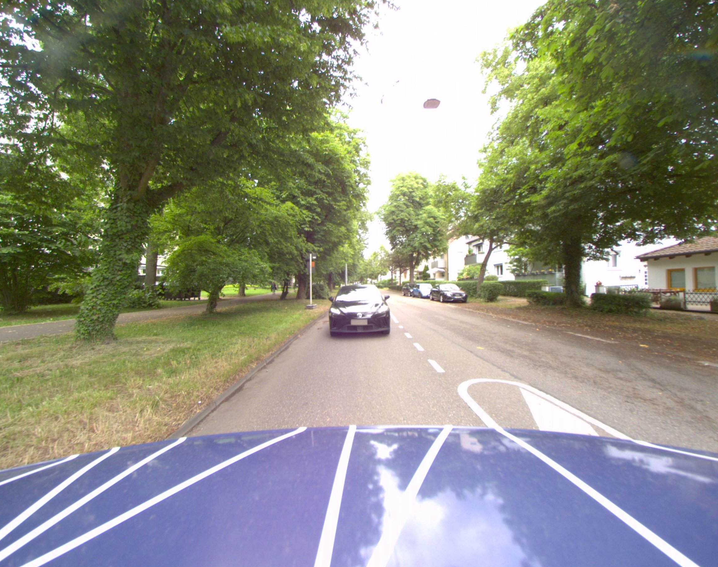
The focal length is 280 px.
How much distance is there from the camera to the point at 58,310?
1399 cm

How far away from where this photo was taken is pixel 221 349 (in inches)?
246

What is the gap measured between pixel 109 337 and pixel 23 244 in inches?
350

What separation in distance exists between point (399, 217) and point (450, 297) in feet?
58.1

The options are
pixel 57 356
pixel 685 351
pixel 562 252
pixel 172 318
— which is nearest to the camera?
pixel 57 356

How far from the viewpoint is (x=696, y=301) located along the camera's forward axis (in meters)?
14.4

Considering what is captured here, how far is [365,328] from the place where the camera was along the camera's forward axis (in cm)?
780

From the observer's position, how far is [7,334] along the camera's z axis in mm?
7657

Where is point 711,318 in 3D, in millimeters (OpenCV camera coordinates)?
(13503, 1347, 11129)

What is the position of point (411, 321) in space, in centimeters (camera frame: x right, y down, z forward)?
(218, 158, 1188)

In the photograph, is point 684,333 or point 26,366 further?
point 684,333

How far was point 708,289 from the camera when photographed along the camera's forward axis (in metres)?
14.1

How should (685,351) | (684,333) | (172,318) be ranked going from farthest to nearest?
1. (172,318)
2. (684,333)
3. (685,351)

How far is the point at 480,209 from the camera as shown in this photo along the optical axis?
40.3 feet

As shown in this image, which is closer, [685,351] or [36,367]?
[36,367]

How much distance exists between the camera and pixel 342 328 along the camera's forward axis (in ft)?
25.4

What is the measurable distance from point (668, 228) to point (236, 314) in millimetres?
17861

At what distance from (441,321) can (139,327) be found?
10.9 meters

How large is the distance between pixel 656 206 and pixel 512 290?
46.0ft

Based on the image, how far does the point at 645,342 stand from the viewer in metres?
7.59

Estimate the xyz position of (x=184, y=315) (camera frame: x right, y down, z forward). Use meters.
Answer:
(-8.04, 1.47, 12.90)

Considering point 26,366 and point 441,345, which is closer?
point 26,366

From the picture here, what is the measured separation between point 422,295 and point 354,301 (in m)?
17.0
